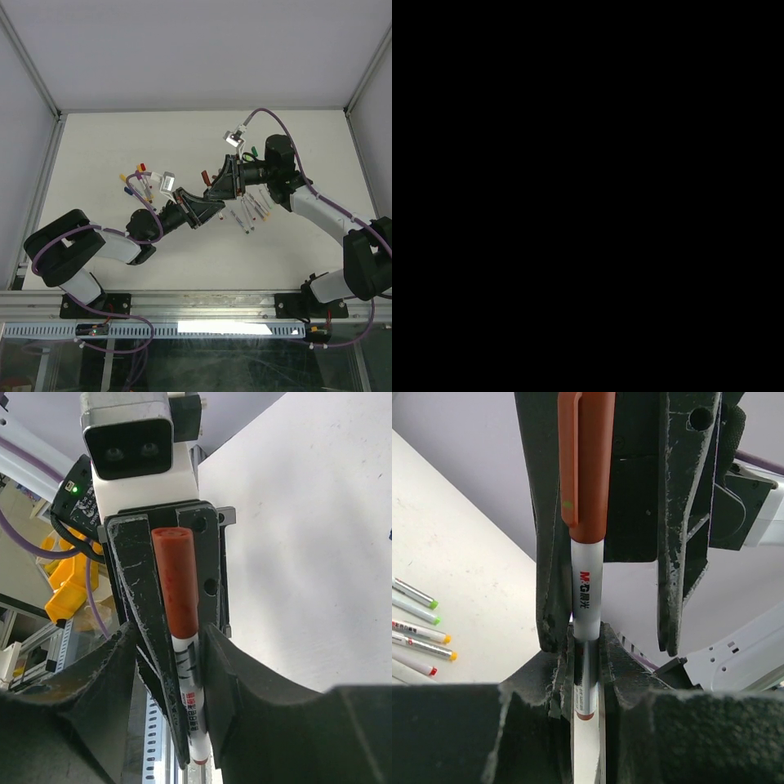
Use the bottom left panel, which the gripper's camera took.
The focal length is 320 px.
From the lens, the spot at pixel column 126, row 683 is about 4.3 in away.
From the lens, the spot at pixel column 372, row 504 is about 14.7 in away.
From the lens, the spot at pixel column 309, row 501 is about 17.2 in away.
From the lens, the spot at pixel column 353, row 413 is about 17.7 in away.
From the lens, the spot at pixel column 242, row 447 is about 23.7 in away.
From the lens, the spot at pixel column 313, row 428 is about 19.3 in away.
